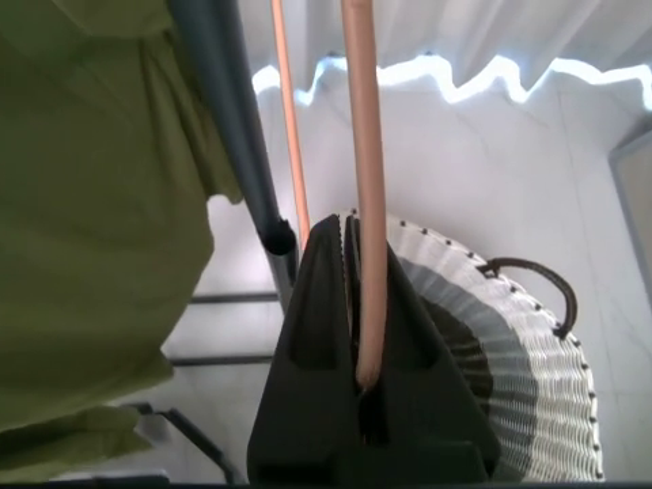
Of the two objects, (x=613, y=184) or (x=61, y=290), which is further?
(x=613, y=184)

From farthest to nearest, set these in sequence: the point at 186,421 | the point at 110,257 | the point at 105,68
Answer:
1. the point at 186,421
2. the point at 110,257
3. the point at 105,68

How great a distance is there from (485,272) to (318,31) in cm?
71.4

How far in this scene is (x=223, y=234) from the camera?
3.615ft

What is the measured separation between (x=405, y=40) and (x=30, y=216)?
1.146 meters

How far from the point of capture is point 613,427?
1.077 m

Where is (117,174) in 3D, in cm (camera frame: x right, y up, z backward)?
(-17.4, 5.8, -35.5)

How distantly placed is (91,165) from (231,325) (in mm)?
768

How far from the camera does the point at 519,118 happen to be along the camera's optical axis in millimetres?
1304

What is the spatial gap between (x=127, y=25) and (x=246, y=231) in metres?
0.835

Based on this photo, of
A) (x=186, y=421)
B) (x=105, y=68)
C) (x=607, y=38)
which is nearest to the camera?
(x=105, y=68)

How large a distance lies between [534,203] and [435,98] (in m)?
0.417

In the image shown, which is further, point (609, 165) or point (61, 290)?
point (609, 165)

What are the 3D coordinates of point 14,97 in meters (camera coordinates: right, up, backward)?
(-0.184, 0.087, -0.246)

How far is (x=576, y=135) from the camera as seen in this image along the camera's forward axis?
4.282ft

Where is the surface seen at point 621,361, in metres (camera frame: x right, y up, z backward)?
(0.747, -0.298, -1.124)

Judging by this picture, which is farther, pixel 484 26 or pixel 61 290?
pixel 484 26

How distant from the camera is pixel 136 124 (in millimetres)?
358

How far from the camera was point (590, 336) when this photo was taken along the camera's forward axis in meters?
1.138

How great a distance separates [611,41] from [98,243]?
1.383m

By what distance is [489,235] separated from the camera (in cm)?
122.1

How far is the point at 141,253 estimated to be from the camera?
413 millimetres

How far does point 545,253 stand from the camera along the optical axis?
1209mm
